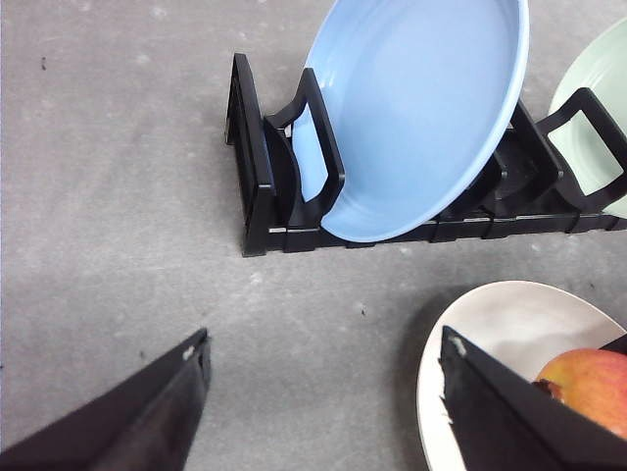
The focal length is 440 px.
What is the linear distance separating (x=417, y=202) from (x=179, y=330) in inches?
6.60

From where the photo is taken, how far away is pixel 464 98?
0.853 feet

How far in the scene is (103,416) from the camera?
81mm

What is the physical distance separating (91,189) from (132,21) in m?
0.202

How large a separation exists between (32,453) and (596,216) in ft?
1.467

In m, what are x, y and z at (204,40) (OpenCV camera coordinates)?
(-0.119, -0.189, 0.435)

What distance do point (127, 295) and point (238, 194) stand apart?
0.365 feet

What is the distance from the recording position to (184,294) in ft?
0.963

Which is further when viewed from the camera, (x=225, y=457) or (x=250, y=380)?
(x=250, y=380)

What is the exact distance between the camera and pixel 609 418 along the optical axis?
223 millimetres

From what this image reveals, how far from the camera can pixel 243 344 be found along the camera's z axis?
28.6 centimetres

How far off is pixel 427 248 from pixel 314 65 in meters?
0.176

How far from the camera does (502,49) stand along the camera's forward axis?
238 millimetres

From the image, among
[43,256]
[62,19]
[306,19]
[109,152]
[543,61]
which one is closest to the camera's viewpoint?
[43,256]

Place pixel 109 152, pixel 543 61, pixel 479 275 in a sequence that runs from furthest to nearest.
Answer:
1. pixel 543 61
2. pixel 479 275
3. pixel 109 152

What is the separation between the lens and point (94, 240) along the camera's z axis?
29.7 centimetres

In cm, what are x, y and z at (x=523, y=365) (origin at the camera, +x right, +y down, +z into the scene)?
(14.5, 9.6, 33.0)

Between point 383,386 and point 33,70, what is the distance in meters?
0.367

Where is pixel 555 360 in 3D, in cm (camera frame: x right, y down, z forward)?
(14.1, 7.7, 27.5)

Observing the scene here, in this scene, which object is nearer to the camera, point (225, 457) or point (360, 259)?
point (225, 457)

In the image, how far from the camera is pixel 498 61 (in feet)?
0.787

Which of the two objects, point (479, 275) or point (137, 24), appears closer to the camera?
point (479, 275)

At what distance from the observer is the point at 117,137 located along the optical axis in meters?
0.347
